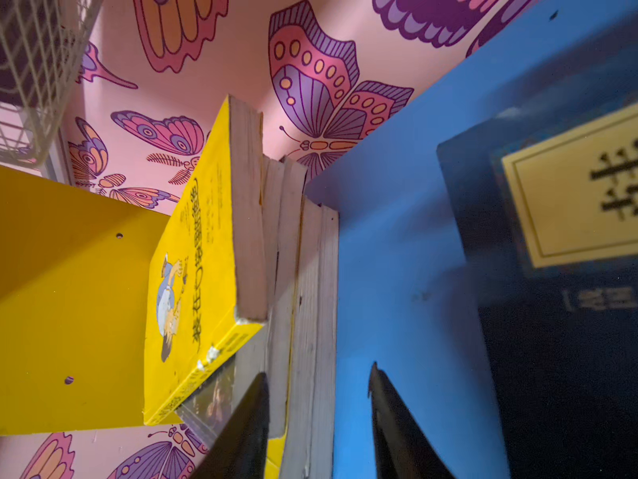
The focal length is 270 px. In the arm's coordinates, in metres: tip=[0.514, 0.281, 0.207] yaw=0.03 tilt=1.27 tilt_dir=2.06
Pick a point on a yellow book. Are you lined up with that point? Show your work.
Yellow book: pixel (206, 293)
Where the gripper would land if lowered vertically: (403, 392)
Error right in the image ≈ -0.046 m
Error up in the image ≈ 0.039 m
Image right, in the arm's axes = (cos(yaw), sin(yaw)) = (cos(0.03), sin(0.03)) = (1.000, 0.030)
Image up, in the arm's axes = (-sin(yaw), cos(yaw)) = (-0.030, 1.000)
Move = error right * image right + error up * image up = -0.046 * (1.000, 0.030) + 0.039 * (-0.030, 1.000) = (-0.047, 0.038) m
Goal = tip + move = (0.514, 0.281) + (-0.047, 0.038) = (0.467, 0.319) m
Distance to move = sqrt((-0.047)^2 + 0.038^2) = 0.060 m
Lined up (within 0.02 m)? 0.060 >= 0.02, so no
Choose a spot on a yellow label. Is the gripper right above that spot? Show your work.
Yellow label: pixel (608, 187)
Where the gripper would land if lowered vertically: (403, 392)
Error right in the image ≈ 0.087 m
Error up in the image ≈ 0.033 m
Image right, in the arm's axes = (cos(yaw), sin(yaw)) = (cos(0.03), sin(0.03)) = (1.000, 0.030)
Image up, in the arm's axes = (-sin(yaw), cos(yaw)) = (-0.030, 1.000)
Move = error right * image right + error up * image up = 0.087 * (1.000, 0.030) + 0.033 * (-0.030, 1.000) = (0.086, 0.036) m
Goal = tip + move = (0.514, 0.281) + (0.086, 0.036) = (0.600, 0.317) m
Distance to move = sqrt(0.086^2 + 0.036^2) = 0.093 m
Lined up (within 0.02 m)? 0.093 >= 0.02, so no
